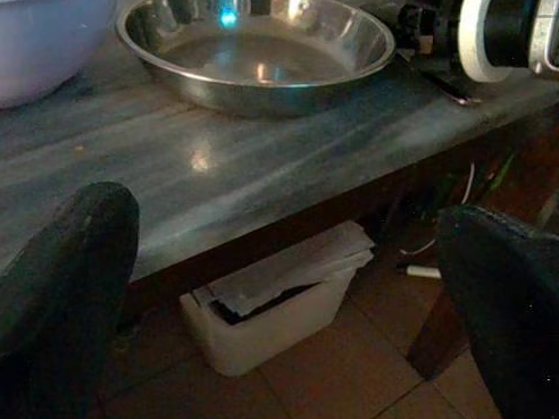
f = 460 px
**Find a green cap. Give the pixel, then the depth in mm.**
no green cap visible

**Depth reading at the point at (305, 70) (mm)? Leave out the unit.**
280

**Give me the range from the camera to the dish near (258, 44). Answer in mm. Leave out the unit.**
300

